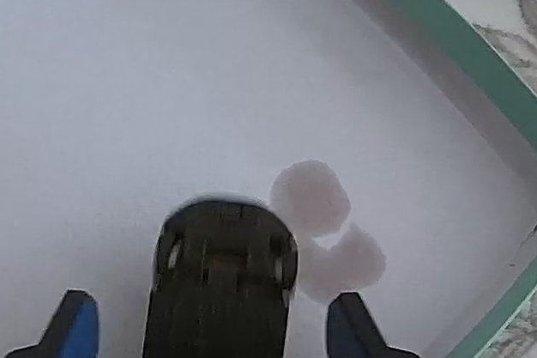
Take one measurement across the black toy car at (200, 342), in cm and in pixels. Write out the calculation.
Physical size: about 3.4 cm
Edge pixels: (145, 335), (282, 354)
Apparent size = sqrt((282 - 145)^2 + (354 - 335)^2) = 138 px
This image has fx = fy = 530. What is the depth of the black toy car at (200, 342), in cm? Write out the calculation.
Depth = focal length * physical size / apparent size = 530 * 3.4 / 138 = 13.1 cm
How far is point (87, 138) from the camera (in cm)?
16.7
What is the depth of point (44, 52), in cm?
17.7
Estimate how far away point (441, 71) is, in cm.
16.7
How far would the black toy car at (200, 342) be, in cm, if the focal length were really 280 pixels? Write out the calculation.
Depth = focal length * physical size / apparent size = 280 * 3.4 / 138 = 6.9 cm
